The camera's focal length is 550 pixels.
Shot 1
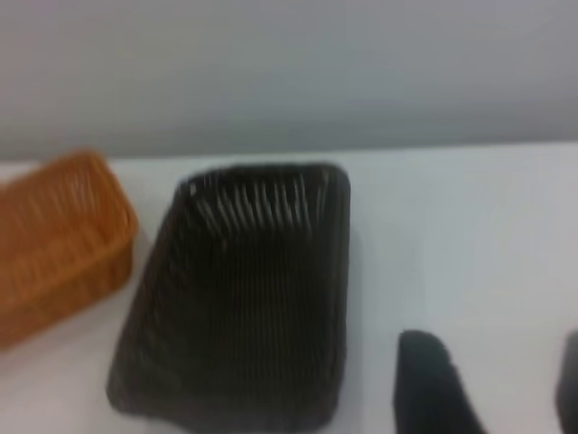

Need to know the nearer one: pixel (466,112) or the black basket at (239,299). the black basket at (239,299)
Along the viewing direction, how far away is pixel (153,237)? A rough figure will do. 704 millimeters
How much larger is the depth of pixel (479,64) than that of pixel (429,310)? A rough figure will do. 146 millimeters
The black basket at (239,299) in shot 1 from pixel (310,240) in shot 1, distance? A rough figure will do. 113 millimeters
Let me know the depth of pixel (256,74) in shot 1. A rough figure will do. 760 millimeters
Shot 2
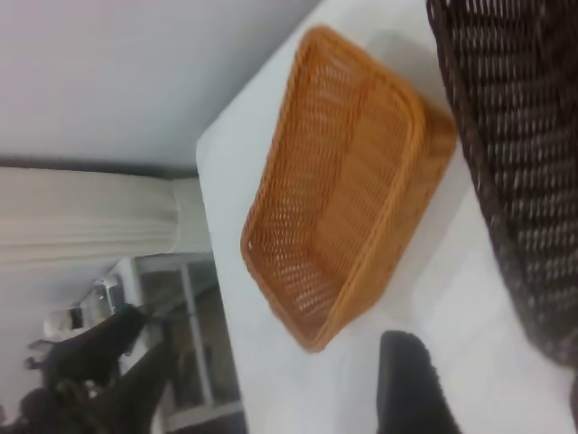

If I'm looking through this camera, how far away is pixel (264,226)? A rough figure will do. 619 millimeters
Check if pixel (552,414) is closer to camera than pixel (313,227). yes
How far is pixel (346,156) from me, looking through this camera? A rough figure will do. 596 millimeters
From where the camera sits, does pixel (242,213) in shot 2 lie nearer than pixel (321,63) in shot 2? no
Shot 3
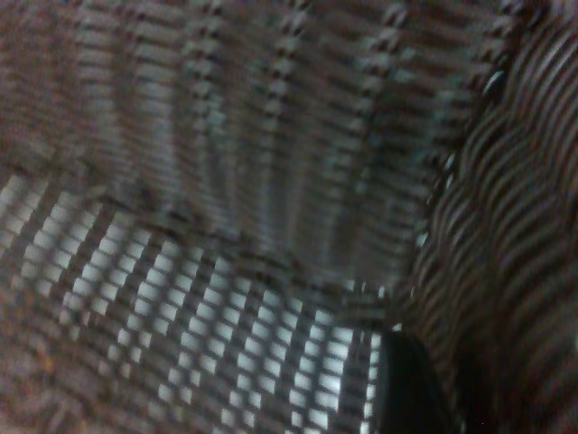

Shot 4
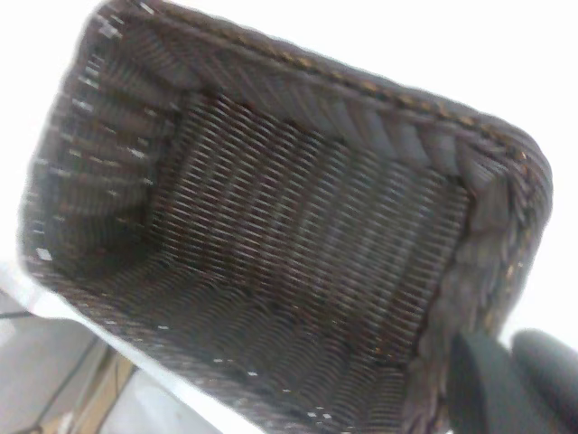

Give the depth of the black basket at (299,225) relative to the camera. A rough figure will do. 441 millimeters
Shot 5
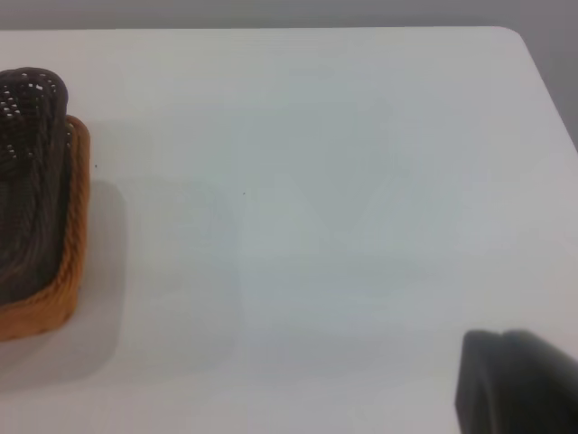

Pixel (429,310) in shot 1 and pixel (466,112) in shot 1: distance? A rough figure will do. 336 millimeters
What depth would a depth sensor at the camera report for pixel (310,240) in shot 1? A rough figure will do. 656 millimeters
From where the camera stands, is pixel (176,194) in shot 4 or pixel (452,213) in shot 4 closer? pixel (452,213) in shot 4
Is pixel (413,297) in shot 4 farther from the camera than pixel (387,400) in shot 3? yes
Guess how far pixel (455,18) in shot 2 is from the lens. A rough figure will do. 375 millimeters
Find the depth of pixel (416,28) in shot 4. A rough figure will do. 424 millimeters
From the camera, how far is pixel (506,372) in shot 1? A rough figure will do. 525 millimeters
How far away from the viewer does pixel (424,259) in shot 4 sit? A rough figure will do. 413 millimeters
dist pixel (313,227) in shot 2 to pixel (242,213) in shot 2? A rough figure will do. 194 millimeters
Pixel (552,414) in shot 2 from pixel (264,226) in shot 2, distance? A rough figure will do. 331 millimeters
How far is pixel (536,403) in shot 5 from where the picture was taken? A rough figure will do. 94 millimeters
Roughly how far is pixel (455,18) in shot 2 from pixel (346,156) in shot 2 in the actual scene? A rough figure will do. 236 millimeters
